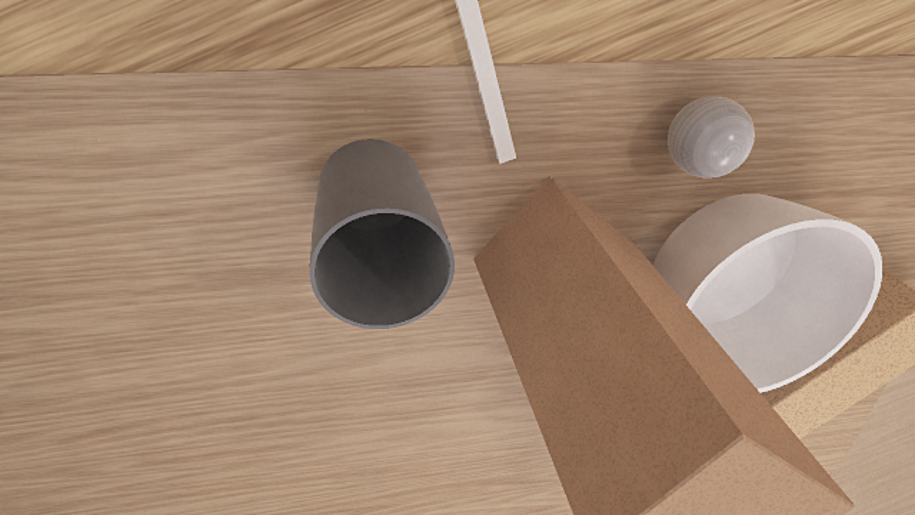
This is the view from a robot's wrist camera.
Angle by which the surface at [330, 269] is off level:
88 degrees
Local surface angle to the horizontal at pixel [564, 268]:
90 degrees
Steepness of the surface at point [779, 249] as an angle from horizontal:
0 degrees
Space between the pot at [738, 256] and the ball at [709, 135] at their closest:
1.1 in
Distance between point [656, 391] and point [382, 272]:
5.3 in
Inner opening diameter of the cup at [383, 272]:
2.1 in
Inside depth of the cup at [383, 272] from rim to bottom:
3.0 in
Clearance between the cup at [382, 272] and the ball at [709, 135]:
4.8 in
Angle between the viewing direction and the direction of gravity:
34 degrees
